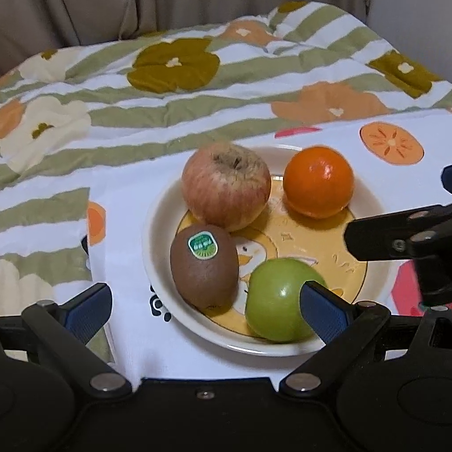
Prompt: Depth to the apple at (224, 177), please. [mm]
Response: 234 millimetres

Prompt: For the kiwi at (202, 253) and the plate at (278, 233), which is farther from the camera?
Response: the plate

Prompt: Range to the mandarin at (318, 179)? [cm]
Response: 25 centimetres

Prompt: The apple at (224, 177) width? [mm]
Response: 67 millimetres

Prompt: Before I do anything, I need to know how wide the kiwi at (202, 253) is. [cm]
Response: 5 centimetres

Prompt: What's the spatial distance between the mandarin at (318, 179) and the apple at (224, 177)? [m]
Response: 0.08 metres

